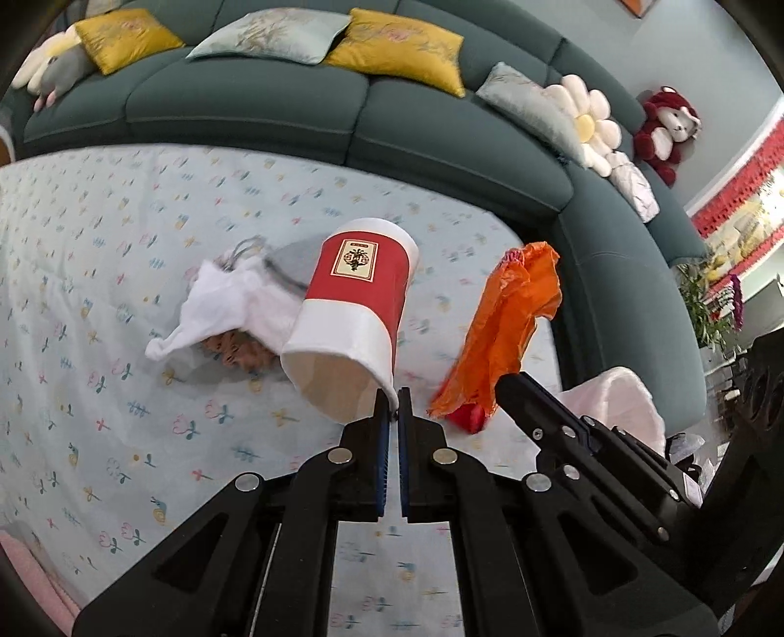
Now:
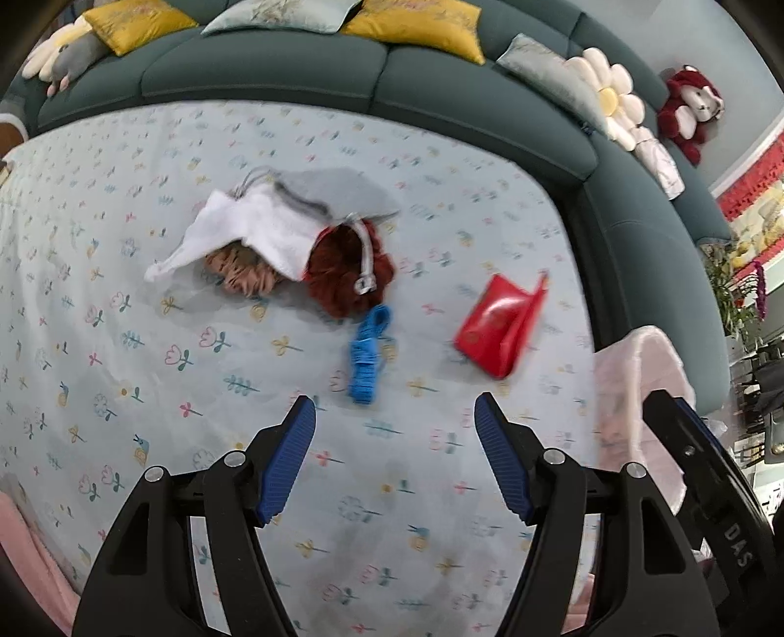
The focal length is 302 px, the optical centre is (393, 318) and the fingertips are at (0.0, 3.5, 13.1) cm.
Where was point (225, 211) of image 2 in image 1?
[220, 296]
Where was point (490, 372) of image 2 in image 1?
[464, 428]
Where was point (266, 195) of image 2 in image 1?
[256, 271]
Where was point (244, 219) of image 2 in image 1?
[240, 307]
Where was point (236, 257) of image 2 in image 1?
[232, 336]
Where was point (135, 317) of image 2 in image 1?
[139, 387]
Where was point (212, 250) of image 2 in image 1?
[211, 335]
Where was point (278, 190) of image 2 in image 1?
[267, 267]
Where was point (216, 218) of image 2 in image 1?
[212, 303]
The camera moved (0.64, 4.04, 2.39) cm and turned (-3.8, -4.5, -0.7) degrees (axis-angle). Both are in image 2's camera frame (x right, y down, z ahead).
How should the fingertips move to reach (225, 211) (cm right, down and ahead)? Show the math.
Match in image 1: (220, 296)
Lens distortion: too large to triangulate
Estimated depth ≈ 16.5 cm
Right of the camera ≈ -10.9 cm
Down from the camera ≈ -6.9 cm
From the fingertips = (right, down, depth) - fingertips = (-10.9, -6.9, 16.5) - (0.0, 3.5, 13.1) = (-10.9, -10.4, 3.4) cm
Between the fingers? no
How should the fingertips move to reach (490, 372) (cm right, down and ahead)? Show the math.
Match in image 1: (464, 428)
Lens distortion: too large to triangulate
Estimated depth ≈ 22.0 cm
Right of the camera ≈ 7.4 cm
Down from the camera ≈ 4.1 cm
From the fingertips = (right, down, depth) - fingertips = (7.4, 4.1, 22.0) - (0.0, 3.5, 13.1) = (7.4, 0.6, 8.9) cm
Between the fingers? no
